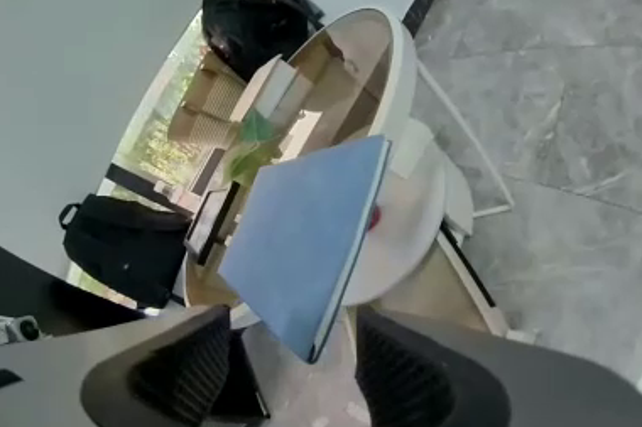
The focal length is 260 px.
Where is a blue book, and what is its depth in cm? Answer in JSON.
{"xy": [289, 260], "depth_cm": 16.1}
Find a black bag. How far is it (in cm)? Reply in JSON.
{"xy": [124, 243], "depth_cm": 82.0}
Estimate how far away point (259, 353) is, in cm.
92.2
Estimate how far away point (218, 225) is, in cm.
42.7
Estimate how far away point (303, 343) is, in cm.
12.9
